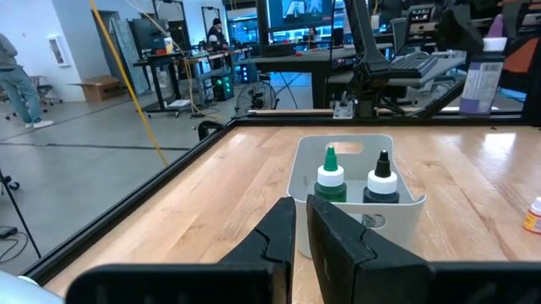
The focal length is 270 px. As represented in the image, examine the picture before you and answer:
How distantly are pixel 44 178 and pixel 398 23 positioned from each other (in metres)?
3.916

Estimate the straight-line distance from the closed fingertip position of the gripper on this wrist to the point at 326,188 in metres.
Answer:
0.185

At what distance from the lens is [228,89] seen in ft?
16.623

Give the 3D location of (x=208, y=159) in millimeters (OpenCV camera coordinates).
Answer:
(-142, 9, 605)

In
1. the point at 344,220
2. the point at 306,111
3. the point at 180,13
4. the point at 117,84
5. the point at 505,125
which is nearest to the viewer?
the point at 344,220

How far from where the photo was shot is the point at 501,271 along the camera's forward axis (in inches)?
1.39

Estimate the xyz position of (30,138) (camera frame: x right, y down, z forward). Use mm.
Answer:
(-3629, -255, 4063)

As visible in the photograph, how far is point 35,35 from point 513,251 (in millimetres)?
7314

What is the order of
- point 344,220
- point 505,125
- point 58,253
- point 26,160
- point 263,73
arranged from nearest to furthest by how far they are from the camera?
point 344,220, point 58,253, point 505,125, point 263,73, point 26,160

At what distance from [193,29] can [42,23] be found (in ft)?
9.623

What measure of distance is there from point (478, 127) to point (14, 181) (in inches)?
144.66

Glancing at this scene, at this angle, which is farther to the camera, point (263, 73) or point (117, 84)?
point (117, 84)

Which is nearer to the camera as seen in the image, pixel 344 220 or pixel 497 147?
pixel 344 220

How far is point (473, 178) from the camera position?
17.03 inches

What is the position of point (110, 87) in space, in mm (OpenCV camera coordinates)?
(-3509, -1463, 5867)

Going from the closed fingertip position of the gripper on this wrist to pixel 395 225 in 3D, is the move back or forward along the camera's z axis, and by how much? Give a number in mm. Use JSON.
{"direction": "forward", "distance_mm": 157}

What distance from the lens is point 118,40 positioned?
4.844m

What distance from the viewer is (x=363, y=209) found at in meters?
0.260

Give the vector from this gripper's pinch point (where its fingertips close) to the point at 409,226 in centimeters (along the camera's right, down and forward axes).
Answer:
(12.4, 5.2, 15.8)

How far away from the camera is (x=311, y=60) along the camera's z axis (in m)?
1.108

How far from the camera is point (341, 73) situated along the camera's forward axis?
108.9 cm

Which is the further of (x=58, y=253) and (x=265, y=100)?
(x=265, y=100)

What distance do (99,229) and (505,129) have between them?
2.683ft

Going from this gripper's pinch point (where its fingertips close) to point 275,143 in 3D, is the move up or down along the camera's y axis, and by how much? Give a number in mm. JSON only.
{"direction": "up", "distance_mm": 45}

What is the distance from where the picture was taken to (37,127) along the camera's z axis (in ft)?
15.072

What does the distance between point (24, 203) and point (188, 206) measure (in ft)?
8.715

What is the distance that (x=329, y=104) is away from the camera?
44.92 inches
